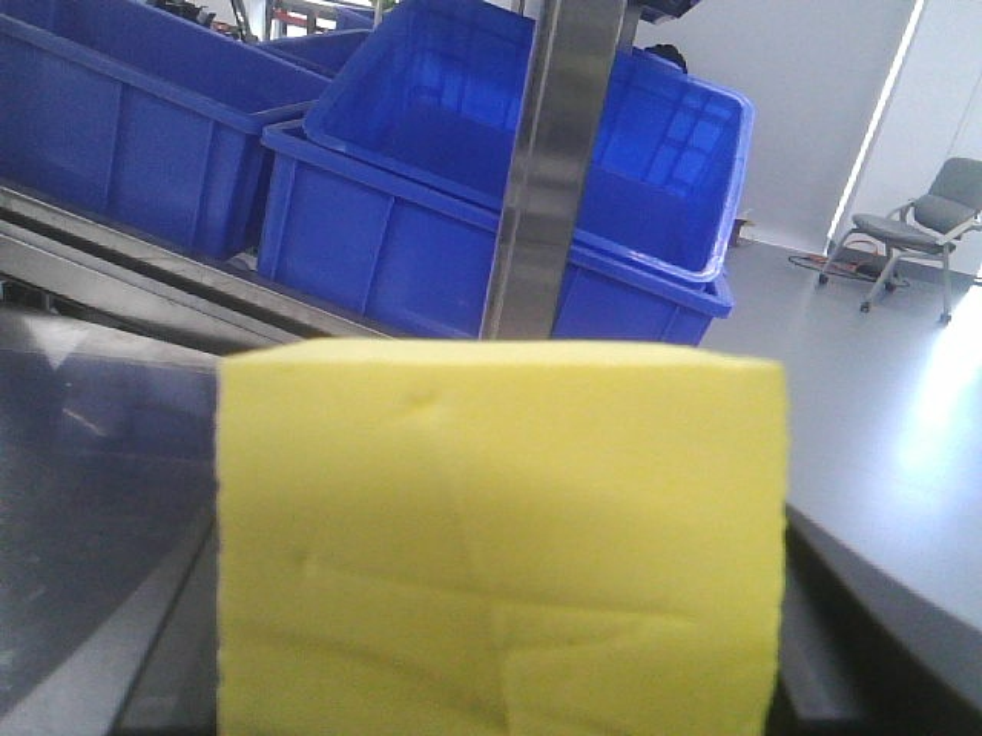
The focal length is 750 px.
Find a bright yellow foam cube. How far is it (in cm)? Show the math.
Pixel: (499, 537)
Opposite edges: (220, 537), (783, 537)
Apparent size = 783 − 220 = 563 px
Physical size ≈ 5.7 cm
Distance = focal length × physical size ÷ apparent size = 750 × 5.7 ÷ 563 = 7.6 cm
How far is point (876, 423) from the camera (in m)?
2.696
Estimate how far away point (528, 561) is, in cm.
7.6
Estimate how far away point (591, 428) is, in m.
0.074
